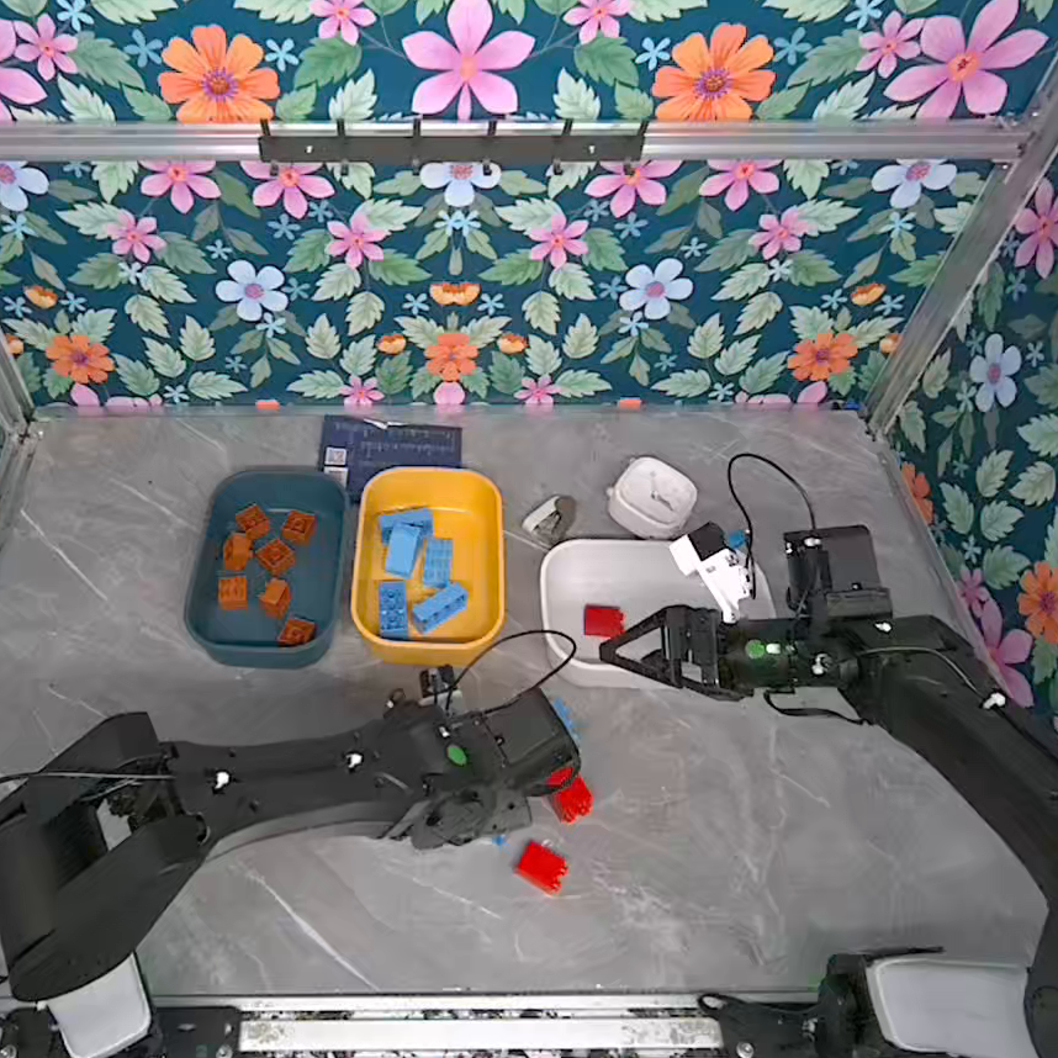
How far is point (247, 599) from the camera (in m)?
1.010
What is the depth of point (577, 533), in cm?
109.1
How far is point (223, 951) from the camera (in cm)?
80.9
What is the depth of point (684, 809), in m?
0.883
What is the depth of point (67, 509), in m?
1.121
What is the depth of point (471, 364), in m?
1.205
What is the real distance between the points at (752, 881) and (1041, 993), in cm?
39.5
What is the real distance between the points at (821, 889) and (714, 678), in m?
0.288
